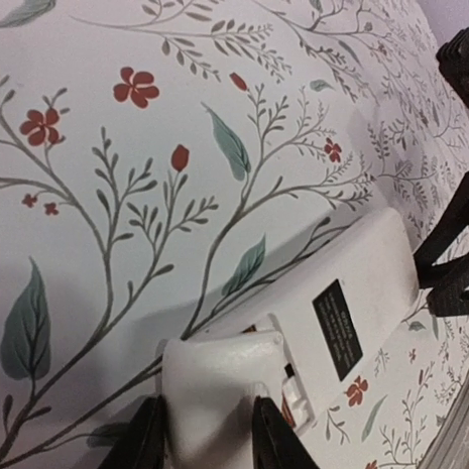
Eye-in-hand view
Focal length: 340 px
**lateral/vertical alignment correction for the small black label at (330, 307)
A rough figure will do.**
Right: 4 cm and up: 1 cm

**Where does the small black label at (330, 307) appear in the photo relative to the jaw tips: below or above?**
Above

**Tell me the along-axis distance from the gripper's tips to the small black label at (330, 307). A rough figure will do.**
About 3 cm

